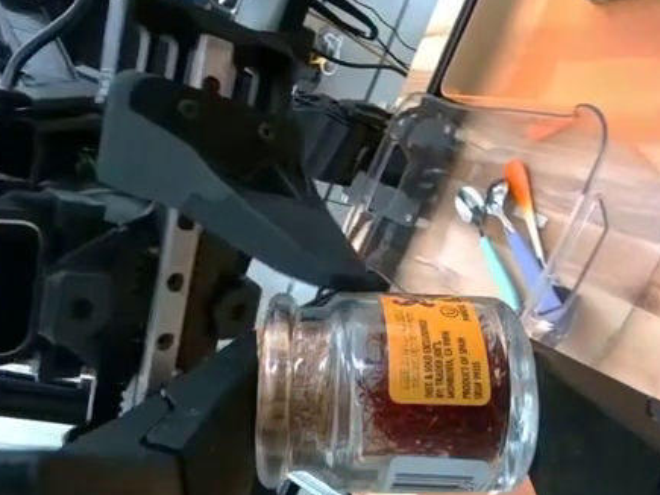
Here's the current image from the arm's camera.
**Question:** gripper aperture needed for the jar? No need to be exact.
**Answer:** 0.05 meters, roughly.

